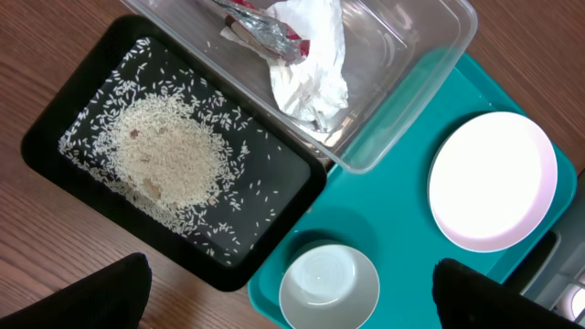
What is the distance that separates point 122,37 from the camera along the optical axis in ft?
1.037

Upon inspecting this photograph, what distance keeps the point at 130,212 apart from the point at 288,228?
18.7 centimetres

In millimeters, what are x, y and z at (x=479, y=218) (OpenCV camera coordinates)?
(255, 73, 404)

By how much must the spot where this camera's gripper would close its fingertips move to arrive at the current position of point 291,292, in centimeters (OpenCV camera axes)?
(-0.2, 12.6, 27.6)

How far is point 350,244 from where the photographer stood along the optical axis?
15.33 inches

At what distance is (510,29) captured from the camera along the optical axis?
38.0 cm

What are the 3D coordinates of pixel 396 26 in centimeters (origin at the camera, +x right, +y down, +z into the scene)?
(12.1, -16.5, 34.9)

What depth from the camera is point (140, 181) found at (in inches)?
13.43

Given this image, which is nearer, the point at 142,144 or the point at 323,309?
the point at 142,144

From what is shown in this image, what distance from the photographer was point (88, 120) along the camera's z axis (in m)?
0.325

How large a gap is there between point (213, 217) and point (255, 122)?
125mm

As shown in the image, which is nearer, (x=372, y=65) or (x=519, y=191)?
(x=372, y=65)

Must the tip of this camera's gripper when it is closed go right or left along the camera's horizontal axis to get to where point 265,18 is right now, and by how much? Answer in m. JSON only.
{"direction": "left", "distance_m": 0.025}

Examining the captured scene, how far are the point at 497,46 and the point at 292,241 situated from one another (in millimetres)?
366

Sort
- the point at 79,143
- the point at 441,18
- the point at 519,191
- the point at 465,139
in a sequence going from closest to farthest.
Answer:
1. the point at 441,18
2. the point at 79,143
3. the point at 465,139
4. the point at 519,191

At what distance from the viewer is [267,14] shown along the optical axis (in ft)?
0.939

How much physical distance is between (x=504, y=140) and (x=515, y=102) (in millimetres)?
49

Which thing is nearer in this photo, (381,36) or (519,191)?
(381,36)

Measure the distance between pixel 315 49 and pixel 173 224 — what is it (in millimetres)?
258

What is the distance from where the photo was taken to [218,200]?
358 millimetres

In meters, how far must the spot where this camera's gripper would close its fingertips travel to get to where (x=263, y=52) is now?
0.254

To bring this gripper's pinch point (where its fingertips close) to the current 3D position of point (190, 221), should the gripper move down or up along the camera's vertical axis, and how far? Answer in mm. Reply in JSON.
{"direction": "down", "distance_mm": 34}

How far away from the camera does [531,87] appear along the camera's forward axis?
0.396m

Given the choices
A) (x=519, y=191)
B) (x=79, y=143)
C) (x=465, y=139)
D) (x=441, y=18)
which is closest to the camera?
(x=441, y=18)

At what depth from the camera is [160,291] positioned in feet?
1.209

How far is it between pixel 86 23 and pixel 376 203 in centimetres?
39.2

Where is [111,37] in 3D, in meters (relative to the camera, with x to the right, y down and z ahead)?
(-0.194, -0.137, 0.313)
